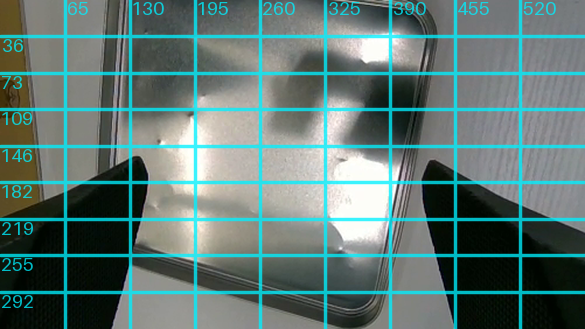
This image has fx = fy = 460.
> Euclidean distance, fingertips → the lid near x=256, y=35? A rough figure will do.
Around 12 centimetres.
